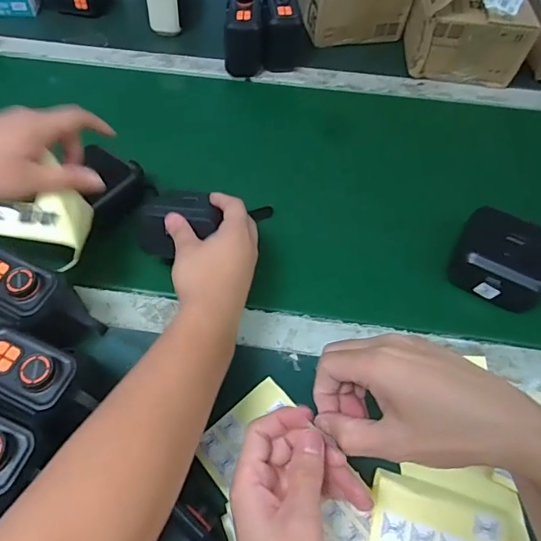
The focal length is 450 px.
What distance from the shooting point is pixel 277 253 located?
79.3cm

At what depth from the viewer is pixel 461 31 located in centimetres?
63.1

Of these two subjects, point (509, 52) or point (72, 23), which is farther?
point (72, 23)

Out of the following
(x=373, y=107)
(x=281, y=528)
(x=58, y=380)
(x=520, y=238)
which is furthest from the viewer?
(x=373, y=107)

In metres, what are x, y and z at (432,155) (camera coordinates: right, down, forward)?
(0.248, -0.180, 0.700)

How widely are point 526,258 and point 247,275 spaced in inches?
11.74

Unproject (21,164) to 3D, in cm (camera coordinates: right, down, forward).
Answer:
(-20.9, -8.9, 35.6)

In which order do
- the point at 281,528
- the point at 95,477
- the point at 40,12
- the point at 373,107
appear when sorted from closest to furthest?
the point at 95,477 → the point at 281,528 → the point at 373,107 → the point at 40,12

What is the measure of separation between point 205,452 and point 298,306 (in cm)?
42.1

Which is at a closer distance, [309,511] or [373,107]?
[309,511]

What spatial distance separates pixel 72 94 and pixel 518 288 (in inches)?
32.09

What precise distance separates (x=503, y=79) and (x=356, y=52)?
0.753 feet

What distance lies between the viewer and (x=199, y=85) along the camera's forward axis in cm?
74.9

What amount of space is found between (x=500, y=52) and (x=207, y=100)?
0.458 metres

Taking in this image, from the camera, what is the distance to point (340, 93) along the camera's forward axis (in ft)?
2.194

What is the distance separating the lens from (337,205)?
0.728 m

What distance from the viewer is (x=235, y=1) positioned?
2.075 feet

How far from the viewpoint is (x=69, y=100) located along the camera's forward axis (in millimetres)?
837

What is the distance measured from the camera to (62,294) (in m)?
0.381

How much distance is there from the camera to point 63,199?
1.285 feet

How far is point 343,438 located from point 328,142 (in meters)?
0.524

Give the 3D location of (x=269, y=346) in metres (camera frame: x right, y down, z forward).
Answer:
(-0.002, 0.074, 0.458)
